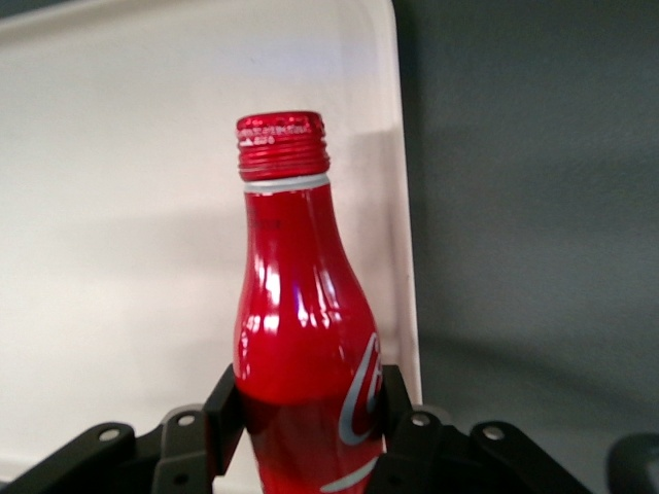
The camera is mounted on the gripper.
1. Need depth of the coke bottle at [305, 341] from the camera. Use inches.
The coke bottle at [305, 341] sits about 4.6 in away.
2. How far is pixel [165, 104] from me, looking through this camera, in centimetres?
Looks like 19.3 cm.
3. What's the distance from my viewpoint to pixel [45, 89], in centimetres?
I'd estimate 20.8 cm.
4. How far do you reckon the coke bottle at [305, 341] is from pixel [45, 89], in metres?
The distance is about 0.204 m.
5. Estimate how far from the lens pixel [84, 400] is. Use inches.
Somewhere near 9.5 in.
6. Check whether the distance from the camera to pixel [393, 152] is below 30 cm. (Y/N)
Y
